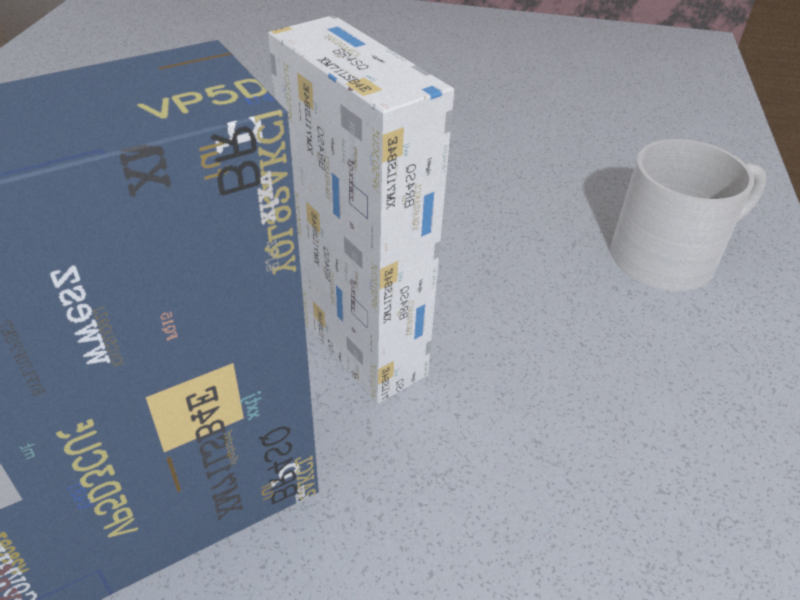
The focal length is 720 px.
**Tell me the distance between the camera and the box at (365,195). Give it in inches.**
About 13.0 in

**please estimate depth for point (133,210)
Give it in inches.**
About 8.6 in

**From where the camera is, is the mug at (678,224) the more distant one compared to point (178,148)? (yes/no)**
Yes

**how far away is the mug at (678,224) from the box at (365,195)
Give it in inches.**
About 9.4 in

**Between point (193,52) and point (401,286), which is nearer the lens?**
Point (193,52)

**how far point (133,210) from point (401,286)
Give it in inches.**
About 6.8 in

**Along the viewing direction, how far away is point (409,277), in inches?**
About 14.5 in

